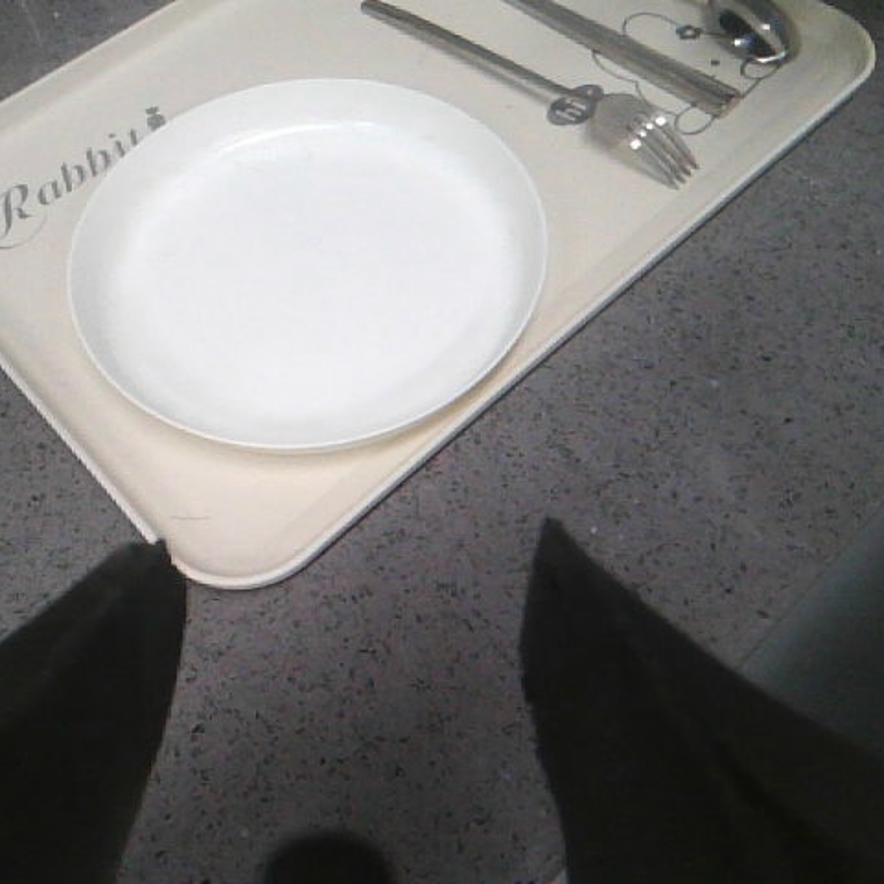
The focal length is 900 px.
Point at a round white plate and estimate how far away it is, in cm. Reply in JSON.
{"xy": [308, 262], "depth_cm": 36.3}
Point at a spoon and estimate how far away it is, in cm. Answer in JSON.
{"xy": [763, 35], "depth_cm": 40.8}
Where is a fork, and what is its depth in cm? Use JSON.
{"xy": [628, 124], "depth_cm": 39.0}
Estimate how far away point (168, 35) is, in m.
0.45
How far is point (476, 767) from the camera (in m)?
0.26
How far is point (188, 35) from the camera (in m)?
0.45
